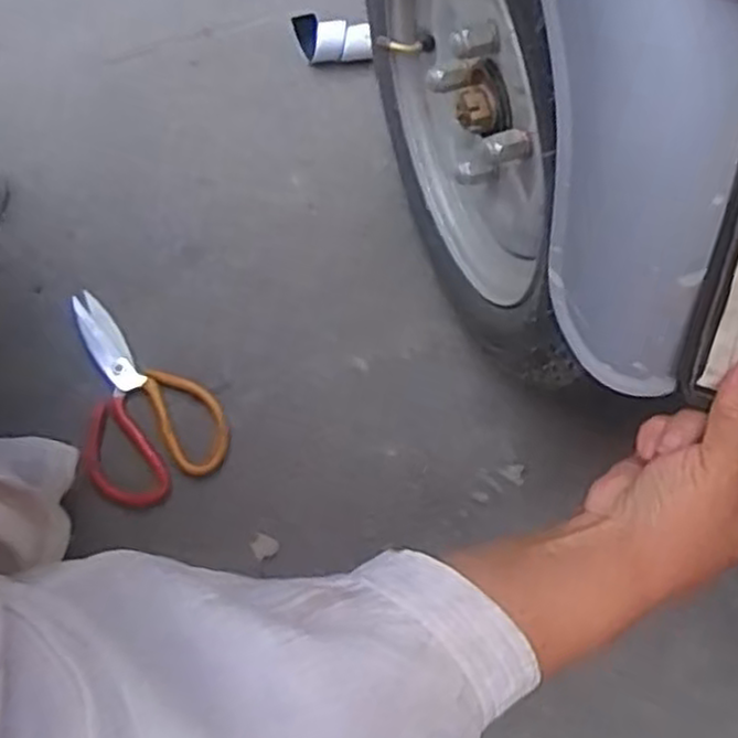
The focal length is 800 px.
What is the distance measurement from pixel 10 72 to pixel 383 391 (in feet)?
1.89

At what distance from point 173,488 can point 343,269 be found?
26.0 cm

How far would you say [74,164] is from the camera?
2.695ft

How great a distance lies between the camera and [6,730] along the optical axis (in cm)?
25.5

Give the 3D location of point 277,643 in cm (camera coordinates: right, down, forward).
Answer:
(-3.7, 11.0, 32.4)

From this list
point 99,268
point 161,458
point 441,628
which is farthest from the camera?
point 99,268

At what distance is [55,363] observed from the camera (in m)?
0.74

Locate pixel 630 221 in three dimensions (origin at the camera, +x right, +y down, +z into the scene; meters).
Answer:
(0.118, -0.067, 0.364)

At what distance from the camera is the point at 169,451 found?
0.69 meters

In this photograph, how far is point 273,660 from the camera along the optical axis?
0.32 m

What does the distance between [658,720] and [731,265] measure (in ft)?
1.33

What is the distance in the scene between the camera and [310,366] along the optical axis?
734 mm

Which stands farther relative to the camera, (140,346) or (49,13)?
(49,13)

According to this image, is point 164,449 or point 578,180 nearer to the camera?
point 578,180

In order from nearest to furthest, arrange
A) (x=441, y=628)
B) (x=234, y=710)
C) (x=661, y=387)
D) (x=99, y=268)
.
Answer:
(x=234, y=710) → (x=441, y=628) → (x=661, y=387) → (x=99, y=268)

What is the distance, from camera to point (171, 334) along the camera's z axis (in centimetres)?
73.9

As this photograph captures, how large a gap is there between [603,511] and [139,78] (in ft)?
2.37

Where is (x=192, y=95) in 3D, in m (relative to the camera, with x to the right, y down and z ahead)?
(-0.193, -0.299, 0.866)

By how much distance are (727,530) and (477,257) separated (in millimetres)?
348

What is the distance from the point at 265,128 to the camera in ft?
2.76

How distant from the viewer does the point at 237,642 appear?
323 mm

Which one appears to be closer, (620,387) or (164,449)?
(620,387)

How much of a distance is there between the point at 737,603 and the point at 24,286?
0.70 meters
